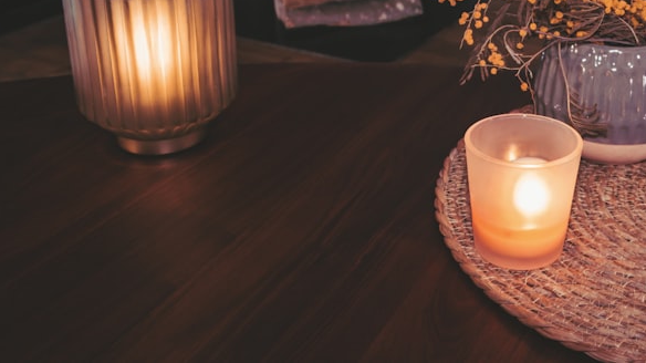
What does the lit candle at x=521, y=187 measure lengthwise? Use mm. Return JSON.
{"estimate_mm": 100}
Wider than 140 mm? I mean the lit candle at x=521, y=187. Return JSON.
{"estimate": false}
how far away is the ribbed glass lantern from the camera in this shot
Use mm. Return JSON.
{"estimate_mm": 880}
